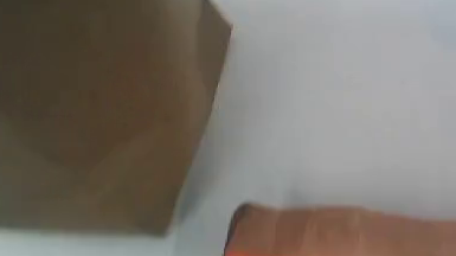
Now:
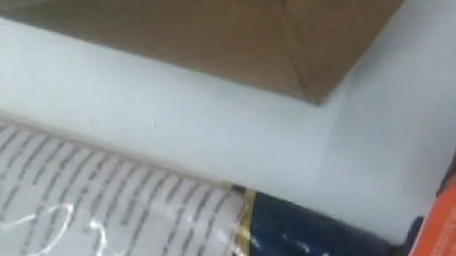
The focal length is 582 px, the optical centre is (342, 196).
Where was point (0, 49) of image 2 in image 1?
out of view
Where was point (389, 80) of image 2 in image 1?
[202, 210]
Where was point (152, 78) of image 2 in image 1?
[59, 244]
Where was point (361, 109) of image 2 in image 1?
[188, 230]
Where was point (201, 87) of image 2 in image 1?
[90, 241]
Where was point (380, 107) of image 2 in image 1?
[199, 226]
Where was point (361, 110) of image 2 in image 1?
[188, 231]
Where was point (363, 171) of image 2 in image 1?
out of view
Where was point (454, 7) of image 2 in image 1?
[232, 163]
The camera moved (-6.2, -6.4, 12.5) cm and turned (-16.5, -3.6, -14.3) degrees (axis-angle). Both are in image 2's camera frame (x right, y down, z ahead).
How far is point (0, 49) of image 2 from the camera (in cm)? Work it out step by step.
Match in image 1: out of view, so can't triangulate
Depth ~ 19.8 cm
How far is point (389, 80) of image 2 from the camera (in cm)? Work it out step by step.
Match in image 1: (202, 210)
Lens distortion: small
Corrected for the turn = (202, 210) rotated by (16.5, 3.6, 14.3) degrees = (257, 9)
Parallax in x = 257 - 389 = -132 px
Pixels from centre = 257 - 342 = -85 px
Depth = (focal length * move right - pixels from centre * move ahead) / parallax = (582 * (-6.2) - (-85) * 12.5) / (-132) = (-3608.4 - (-1062.5)) / (-132) = -2545.9 / (-132) = 19.3 cm
